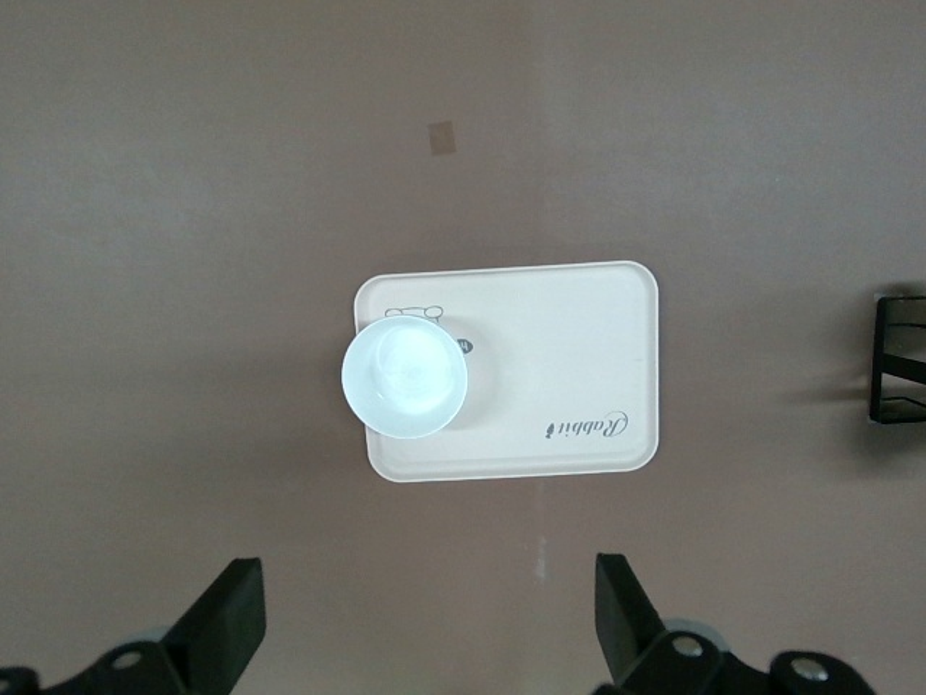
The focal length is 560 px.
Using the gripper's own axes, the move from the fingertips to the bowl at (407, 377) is 5.2 centimetres left, 0.3 centimetres up and 40.8 centimetres forward.
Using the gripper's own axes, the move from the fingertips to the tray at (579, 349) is 12.5 centimetres right, 3.0 centimetres up and 41.8 centimetres forward.
